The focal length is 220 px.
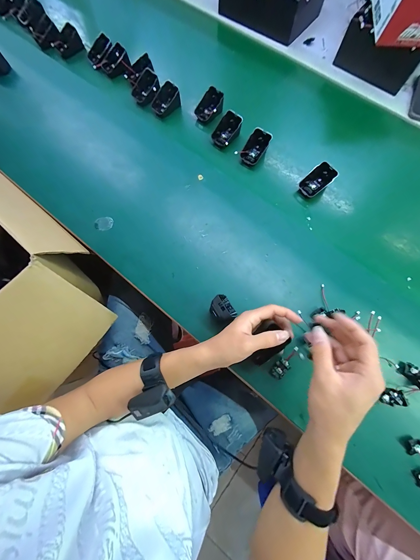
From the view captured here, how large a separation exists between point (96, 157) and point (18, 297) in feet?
1.168

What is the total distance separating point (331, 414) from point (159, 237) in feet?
1.297

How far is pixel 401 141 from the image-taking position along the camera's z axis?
1.815 ft

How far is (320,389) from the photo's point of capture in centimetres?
25.3

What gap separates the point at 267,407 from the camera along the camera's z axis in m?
0.447

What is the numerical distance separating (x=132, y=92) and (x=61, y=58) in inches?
10.18

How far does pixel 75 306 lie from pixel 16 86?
64.5 cm

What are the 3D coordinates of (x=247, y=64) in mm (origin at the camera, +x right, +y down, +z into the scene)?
(113, -637, 644)

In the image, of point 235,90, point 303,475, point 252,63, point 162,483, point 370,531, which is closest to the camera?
point 303,475

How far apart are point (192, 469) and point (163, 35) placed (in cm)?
115.4

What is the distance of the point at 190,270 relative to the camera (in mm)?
421

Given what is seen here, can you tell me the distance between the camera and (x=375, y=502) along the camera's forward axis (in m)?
0.441

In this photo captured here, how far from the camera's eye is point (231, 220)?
44.5 cm

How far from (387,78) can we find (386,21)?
126mm

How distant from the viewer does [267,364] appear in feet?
1.232

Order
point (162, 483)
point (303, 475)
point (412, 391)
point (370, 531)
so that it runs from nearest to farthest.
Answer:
point (303, 475), point (162, 483), point (412, 391), point (370, 531)

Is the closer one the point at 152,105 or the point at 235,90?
the point at 152,105

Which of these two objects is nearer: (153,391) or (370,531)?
(153,391)

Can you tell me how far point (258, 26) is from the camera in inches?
22.14

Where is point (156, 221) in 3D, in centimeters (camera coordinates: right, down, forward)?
(-11.1, -12.4, 46.5)

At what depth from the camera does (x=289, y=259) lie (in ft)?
1.363

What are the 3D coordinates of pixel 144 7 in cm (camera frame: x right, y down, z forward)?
(-19.8, -83.7, 67.9)

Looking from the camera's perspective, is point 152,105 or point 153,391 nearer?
point 153,391
